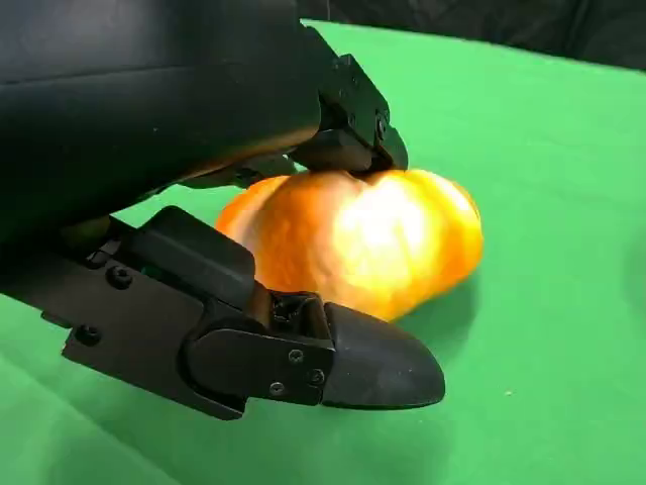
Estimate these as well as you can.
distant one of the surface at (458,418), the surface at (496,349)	surface at (496,349)
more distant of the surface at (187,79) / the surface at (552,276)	surface at (552,276)
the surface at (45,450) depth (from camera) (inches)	5.1
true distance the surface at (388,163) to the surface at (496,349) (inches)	3.3
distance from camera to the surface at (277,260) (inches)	5.2
